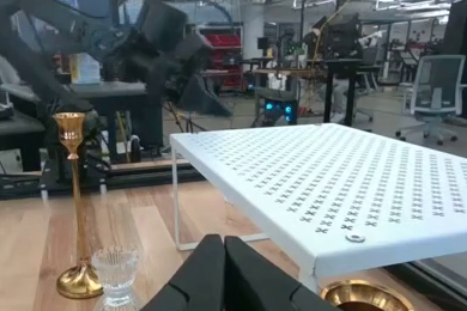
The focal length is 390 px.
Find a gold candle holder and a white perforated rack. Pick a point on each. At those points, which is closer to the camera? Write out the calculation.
Gold candle holder: pixel (78, 285), depth ≈ 42.5 cm
White perforated rack: pixel (365, 201), depth ≈ 25.0 cm
Compare the depths: 25.0 < 42.5
Answer: white perforated rack
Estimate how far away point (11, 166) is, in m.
1.101
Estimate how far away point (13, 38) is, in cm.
66.6
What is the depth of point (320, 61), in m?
3.975
